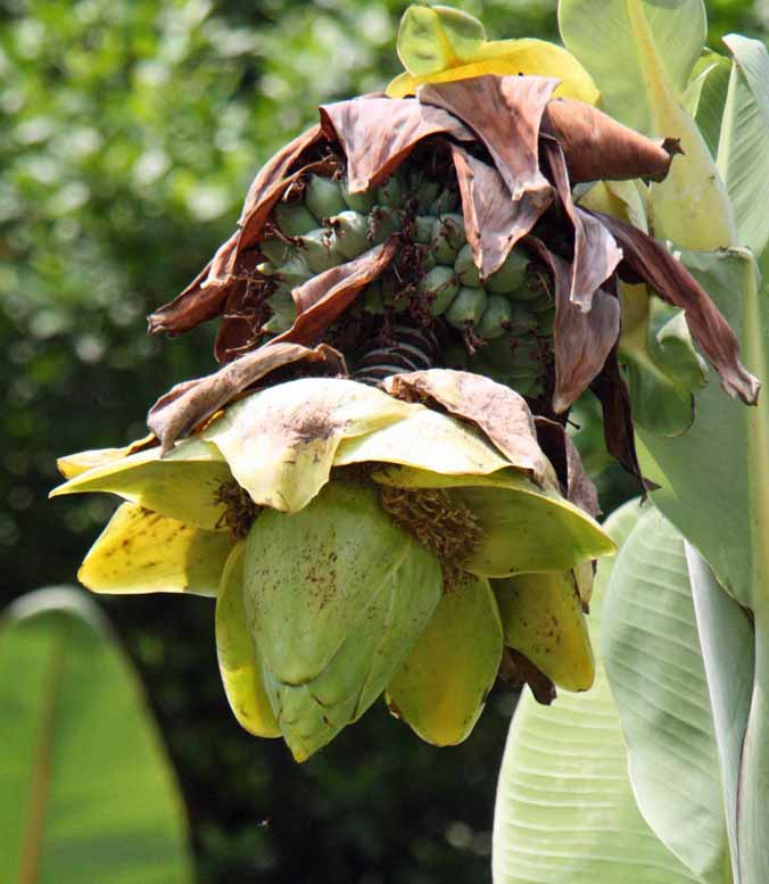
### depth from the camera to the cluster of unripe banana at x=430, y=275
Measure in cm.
From the viewpoint of this photo, the cluster of unripe banana at x=430, y=275 is 103.6 cm away.

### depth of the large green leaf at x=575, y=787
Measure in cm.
From the viewpoint of this photo, the large green leaf at x=575, y=787 is 140.0 cm away.

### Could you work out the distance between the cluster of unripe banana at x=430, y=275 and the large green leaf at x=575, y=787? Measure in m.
Straight-line distance, the cluster of unripe banana at x=430, y=275 to the large green leaf at x=575, y=787: 0.487 m.

